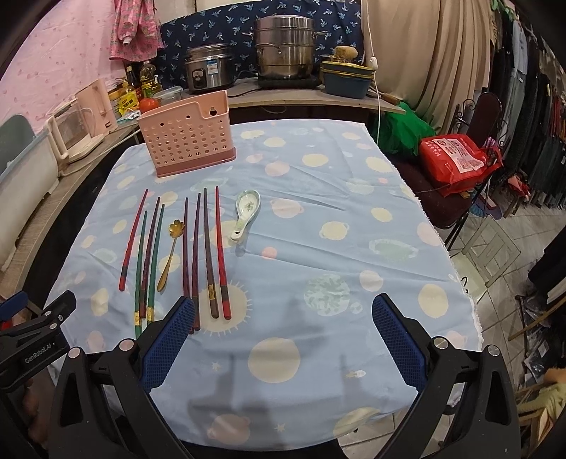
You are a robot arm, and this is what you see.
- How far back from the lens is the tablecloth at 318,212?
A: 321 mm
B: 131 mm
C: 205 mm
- A
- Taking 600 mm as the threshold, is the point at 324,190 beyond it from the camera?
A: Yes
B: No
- B
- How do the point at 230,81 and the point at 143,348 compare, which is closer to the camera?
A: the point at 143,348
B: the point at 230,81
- A
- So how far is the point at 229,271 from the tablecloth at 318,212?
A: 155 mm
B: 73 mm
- A
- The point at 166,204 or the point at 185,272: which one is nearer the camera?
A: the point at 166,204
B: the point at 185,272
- B
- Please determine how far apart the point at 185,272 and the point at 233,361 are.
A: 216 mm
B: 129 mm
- B
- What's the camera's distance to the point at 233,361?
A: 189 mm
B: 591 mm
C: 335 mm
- A
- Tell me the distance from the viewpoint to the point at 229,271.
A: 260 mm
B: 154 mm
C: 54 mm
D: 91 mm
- A
